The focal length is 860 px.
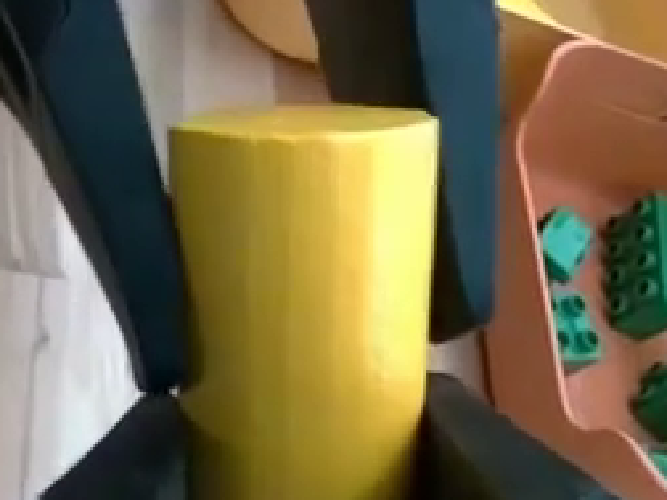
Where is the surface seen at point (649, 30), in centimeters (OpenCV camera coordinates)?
(16.4, -11.6, 49.3)

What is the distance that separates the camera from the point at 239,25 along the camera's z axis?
0.410 meters

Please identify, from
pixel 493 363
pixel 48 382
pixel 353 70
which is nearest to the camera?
pixel 353 70

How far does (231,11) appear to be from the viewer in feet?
1.322

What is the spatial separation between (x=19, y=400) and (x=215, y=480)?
0.200 meters

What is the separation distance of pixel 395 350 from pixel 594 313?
353mm

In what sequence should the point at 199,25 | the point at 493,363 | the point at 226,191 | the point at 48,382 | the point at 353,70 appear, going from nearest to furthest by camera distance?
1. the point at 226,191
2. the point at 353,70
3. the point at 48,382
4. the point at 493,363
5. the point at 199,25

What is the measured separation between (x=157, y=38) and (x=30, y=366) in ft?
0.558

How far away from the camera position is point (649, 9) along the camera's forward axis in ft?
1.640

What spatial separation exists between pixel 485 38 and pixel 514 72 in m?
0.313

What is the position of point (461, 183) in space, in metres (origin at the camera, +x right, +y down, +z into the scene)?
(0.014, -0.008, 0.104)

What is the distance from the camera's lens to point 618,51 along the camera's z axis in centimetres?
38.8

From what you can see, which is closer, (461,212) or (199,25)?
(461,212)

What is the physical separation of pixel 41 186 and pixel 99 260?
23.6 centimetres

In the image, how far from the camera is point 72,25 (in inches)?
3.63

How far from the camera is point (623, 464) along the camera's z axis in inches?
11.69

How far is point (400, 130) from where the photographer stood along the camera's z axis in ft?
0.292

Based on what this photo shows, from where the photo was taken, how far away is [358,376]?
0.296ft

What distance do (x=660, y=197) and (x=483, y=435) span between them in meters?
0.382

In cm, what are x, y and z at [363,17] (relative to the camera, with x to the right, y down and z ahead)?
(0.4, -3.2, 12.2)

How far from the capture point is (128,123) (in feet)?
0.304

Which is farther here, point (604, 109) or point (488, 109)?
point (604, 109)

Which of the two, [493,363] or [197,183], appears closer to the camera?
[197,183]
